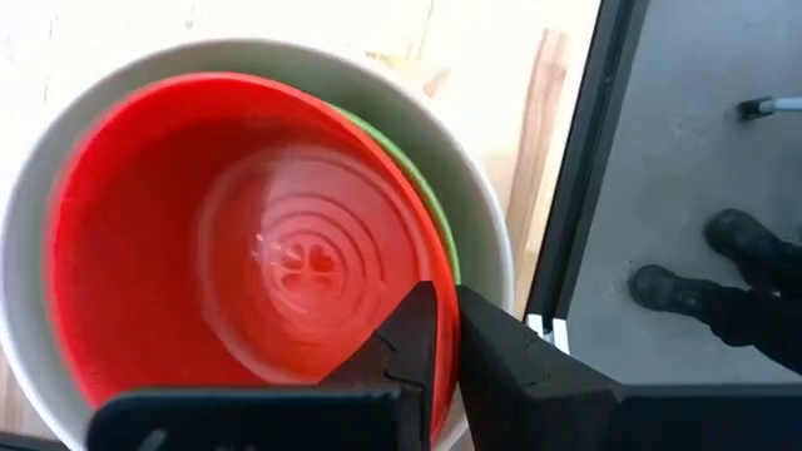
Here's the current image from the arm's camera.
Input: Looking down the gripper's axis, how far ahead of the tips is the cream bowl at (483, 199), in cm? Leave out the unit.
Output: 2.3
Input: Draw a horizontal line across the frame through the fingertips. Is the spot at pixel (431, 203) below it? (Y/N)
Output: N
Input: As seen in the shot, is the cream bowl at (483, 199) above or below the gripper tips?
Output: above
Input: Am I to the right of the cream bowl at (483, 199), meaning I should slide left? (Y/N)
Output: N
